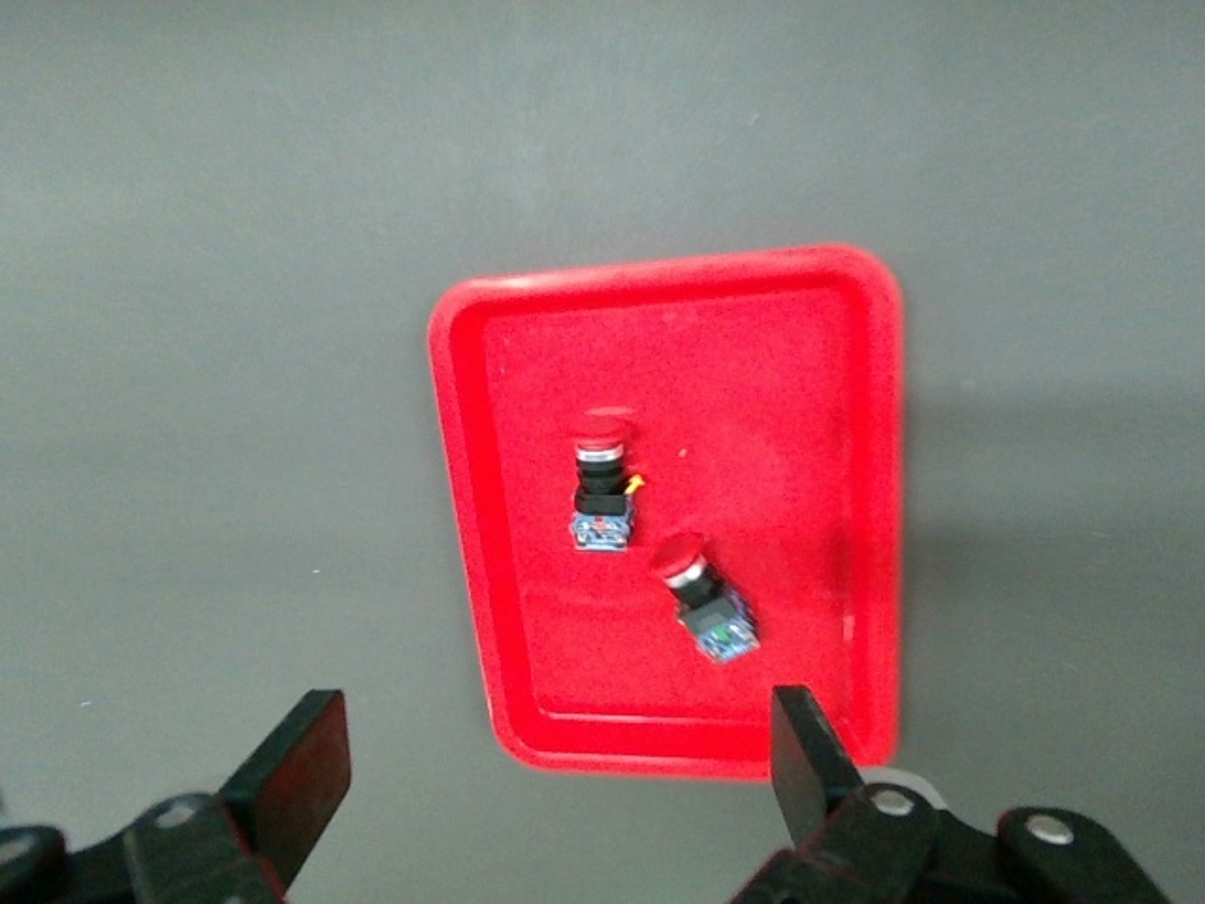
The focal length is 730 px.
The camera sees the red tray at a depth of 43 cm.
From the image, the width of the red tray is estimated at 27 cm.
